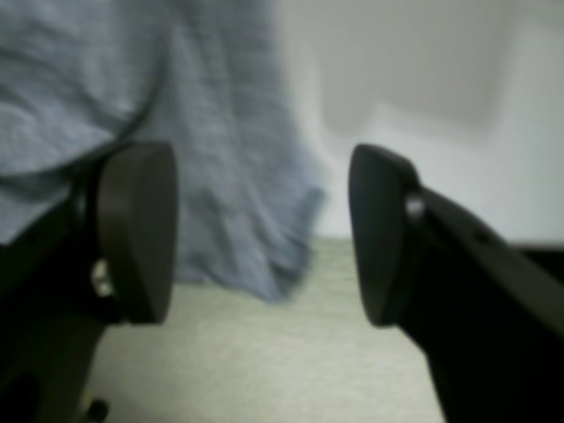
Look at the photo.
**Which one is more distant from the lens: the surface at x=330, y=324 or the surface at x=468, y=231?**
surface at x=330, y=324

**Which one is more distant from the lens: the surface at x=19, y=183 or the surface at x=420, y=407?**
surface at x=420, y=407

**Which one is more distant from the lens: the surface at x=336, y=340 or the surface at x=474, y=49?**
surface at x=336, y=340

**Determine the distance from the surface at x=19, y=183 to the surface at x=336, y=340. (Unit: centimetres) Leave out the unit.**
102.4

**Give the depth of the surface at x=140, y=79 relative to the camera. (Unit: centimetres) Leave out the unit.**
14.7

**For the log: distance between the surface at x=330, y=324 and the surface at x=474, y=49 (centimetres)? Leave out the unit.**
101.3

